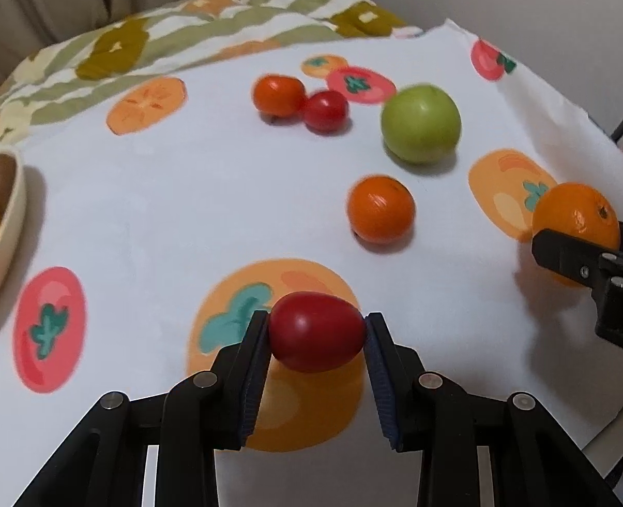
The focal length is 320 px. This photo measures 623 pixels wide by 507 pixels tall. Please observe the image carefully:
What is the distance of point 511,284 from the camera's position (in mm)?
161

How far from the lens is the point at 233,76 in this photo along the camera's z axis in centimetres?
25.6

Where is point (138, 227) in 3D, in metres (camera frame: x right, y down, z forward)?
(-0.109, -0.015, 0.180)

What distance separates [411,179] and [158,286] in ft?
0.549

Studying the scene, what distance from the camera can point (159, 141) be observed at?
21.6cm

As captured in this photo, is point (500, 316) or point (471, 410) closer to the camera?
point (471, 410)

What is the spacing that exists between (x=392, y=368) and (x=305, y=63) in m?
0.280

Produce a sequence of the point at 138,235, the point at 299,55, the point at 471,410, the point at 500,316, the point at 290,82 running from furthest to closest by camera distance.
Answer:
the point at 299,55
the point at 290,82
the point at 138,235
the point at 500,316
the point at 471,410

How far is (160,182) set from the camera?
0.197 m

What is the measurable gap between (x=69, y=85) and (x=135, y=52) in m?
0.220

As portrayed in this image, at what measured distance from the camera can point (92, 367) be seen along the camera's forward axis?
13.8 cm

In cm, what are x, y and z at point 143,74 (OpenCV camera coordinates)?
(-39.3, -40.7, 57.7)

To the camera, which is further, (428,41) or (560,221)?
(428,41)

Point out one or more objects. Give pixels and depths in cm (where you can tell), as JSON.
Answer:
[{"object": "tablecloth", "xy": [176, 213], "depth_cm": 18.5}, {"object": "red tomato", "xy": [317, 337], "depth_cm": 10.2}, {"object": "bowl", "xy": [7, 244]}]

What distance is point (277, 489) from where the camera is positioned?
11.4cm

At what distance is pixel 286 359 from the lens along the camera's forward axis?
0.348 ft

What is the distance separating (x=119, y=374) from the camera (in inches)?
5.42

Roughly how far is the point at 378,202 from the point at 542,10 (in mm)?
761
